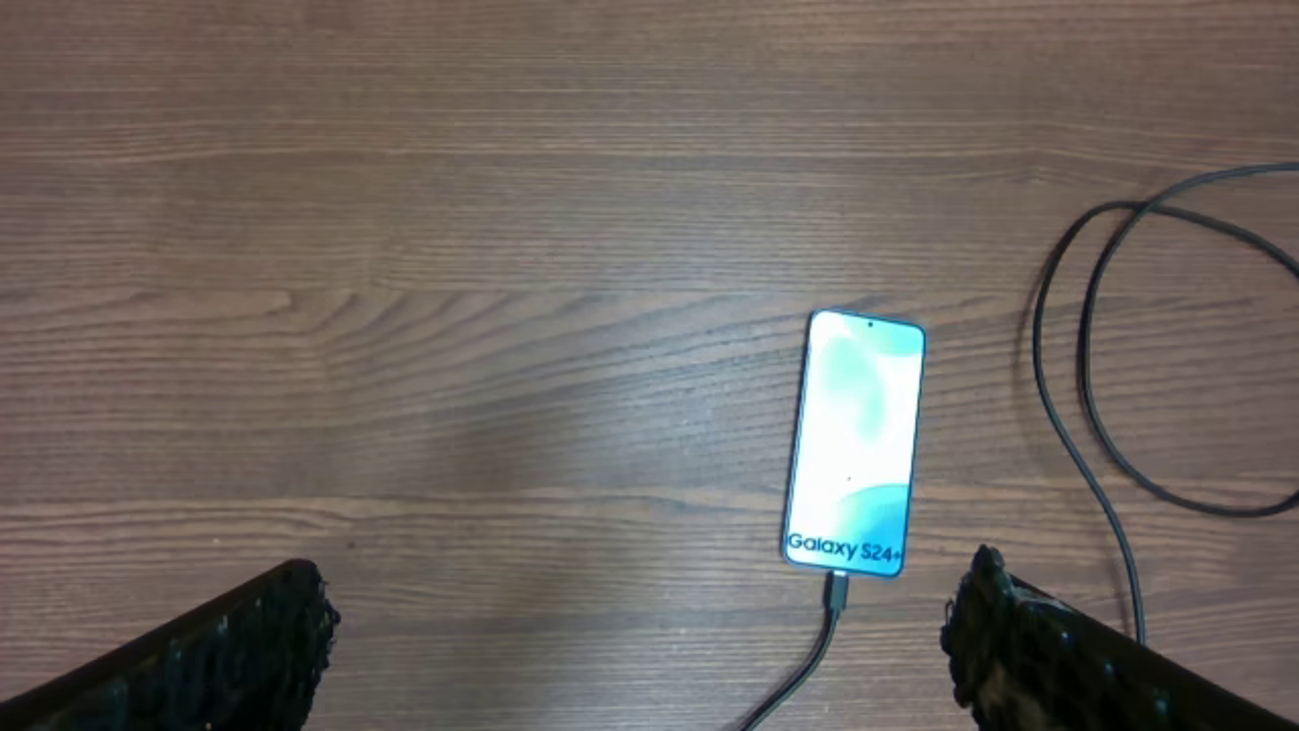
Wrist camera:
Is the breadth of the phone smaller than 100 mm?
1. No
2. Yes
2
What depth does the camera see the phone at?
1. 413 mm
2. 88 mm
3. 191 mm
1
Please estimate the real-world length of the phone, taking its longest visible dimension.
1. 81 mm
2. 158 mm
2
